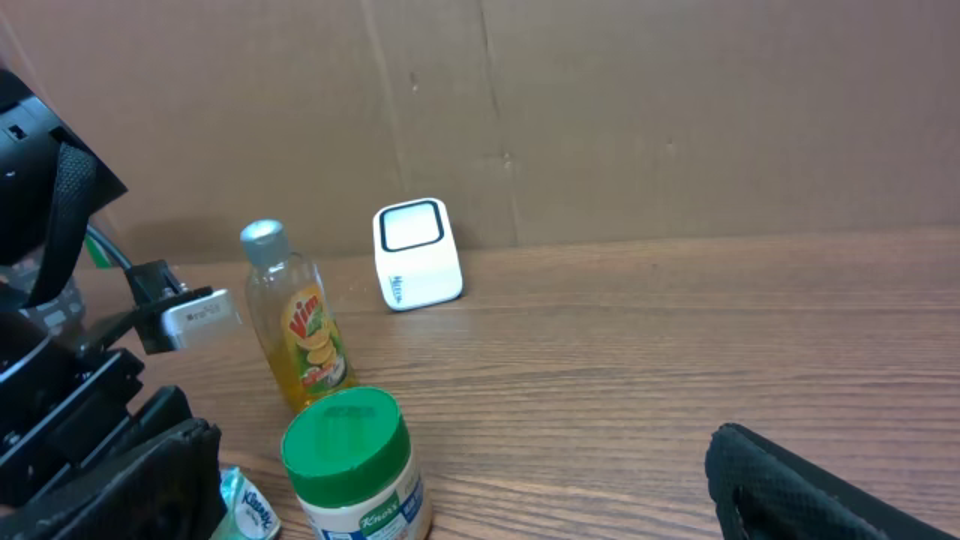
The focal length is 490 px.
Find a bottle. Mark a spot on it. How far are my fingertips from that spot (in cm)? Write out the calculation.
Where the fingertips would meet: pixel (474, 446), depth ≈ 9.5 cm
Bottle: pixel (291, 315), depth ≈ 36.8 cm
Ahead = object depth - fingertip depth = 36.8 - 9.5 = 27.3 cm
Right of the fingertips ≈ -13.9 cm
Down from the fingertips ≈ 0.2 cm
Distance = √(ahead² + right² + down²) = √(27.3² + (-13.9)² + 0.2²) = 30.6 cm
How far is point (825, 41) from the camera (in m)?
0.460
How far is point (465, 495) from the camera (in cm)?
31.0
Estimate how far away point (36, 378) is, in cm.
20.9
